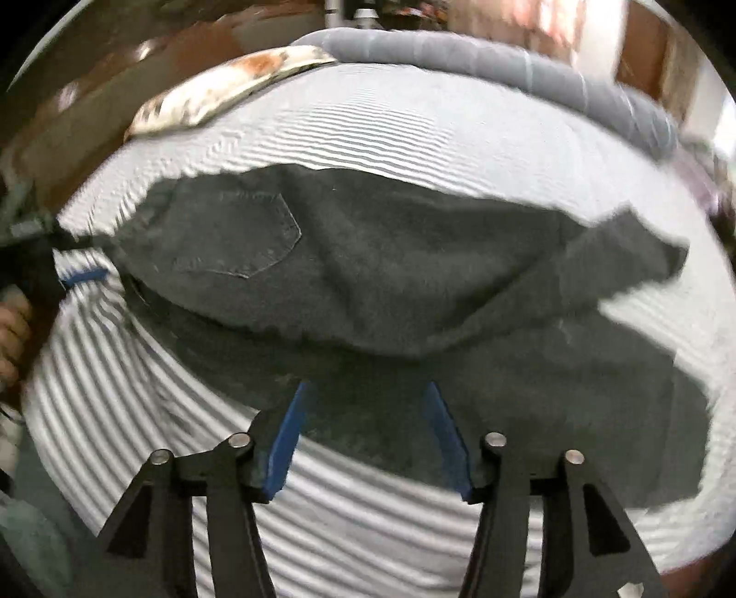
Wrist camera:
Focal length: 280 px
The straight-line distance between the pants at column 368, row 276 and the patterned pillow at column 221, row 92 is 66.5 centimetres.
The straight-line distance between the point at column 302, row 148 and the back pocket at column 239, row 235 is 18.8 centimetres.
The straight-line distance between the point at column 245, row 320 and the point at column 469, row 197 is 26.4 centimetres.
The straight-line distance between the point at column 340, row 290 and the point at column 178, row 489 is 19.4 centimetres.
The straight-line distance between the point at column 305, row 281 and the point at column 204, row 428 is 15.1 centimetres.
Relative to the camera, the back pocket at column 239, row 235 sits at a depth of 27.0 centimetres.
